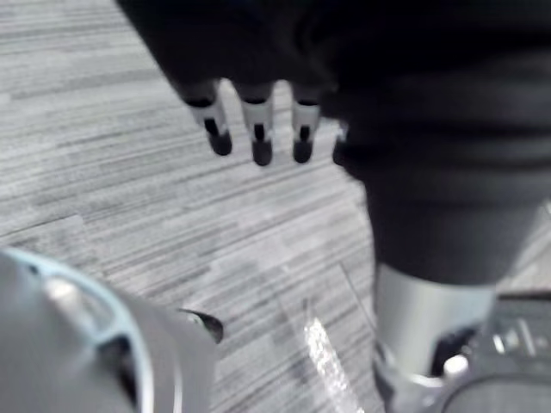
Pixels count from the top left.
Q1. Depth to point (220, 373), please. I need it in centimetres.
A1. 48.6 cm

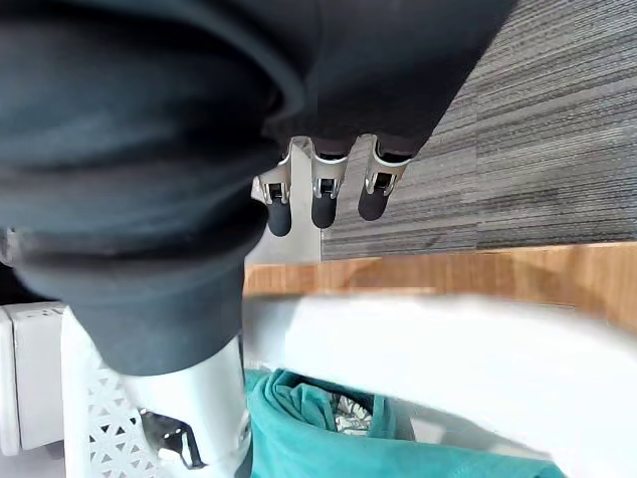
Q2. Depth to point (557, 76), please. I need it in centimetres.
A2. 47.3 cm

